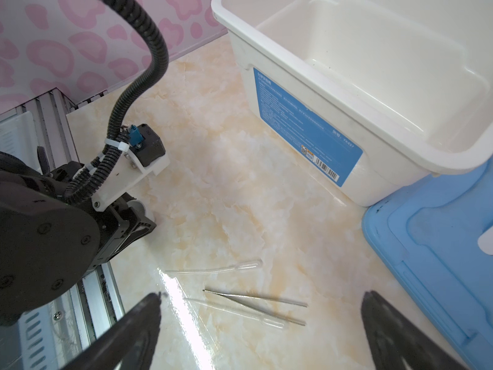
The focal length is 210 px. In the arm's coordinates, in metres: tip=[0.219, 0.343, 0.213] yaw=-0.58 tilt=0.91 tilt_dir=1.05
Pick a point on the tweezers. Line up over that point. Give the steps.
Tweezers: pixel (228, 296)
Where the gripper would land: (270, 294)
Gap right in the image ~ -0.058 m
Gap up in the image ~ -0.001 m
Image right, in the arm's axes = (cos(yaw), sin(yaw)) = (cos(-0.58), sin(-0.58)) = (0.836, -0.548)
Image up, in the arm's axes = (-sin(yaw), cos(yaw)) = (0.548, 0.836)
Move = gap right * image right + gap up * image up = -0.058 * (0.836, -0.548) + (-0.001) * (0.548, 0.836) = (-0.049, 0.031) m
Target = tip + move = (0.219, 0.343) + (-0.049, 0.031) = (0.170, 0.374) m
Distance to move = sqrt((-0.049)**2 + 0.031**2) = 0.058 m
Lined up to begin with (within 0.02 m)? 0.058 >= 0.02, so no
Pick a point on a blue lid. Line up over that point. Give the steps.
Blue lid: pixel (487, 298)
Where the gripper would land: (270, 294)
Gap right in the image ~ 0.263 m
Gap up in the image ~ -0.006 m
Image right, in the arm's axes = (cos(yaw), sin(yaw)) = (cos(-0.58), sin(-0.58)) = (0.836, -0.548)
Image up, in the arm's axes = (-sin(yaw), cos(yaw)) = (0.548, 0.836)
Move = gap right * image right + gap up * image up = 0.263 * (0.836, -0.548) + (-0.006) * (0.548, 0.836) = (0.217, -0.149) m
Target = tip + move = (0.219, 0.343) + (0.217, -0.149) = (0.436, 0.194) m
Distance to move = sqrt(0.217**2 + (-0.149)**2) = 0.263 m
Lined up to begin with (within 0.02 m)? 0.263 >= 0.02, so no
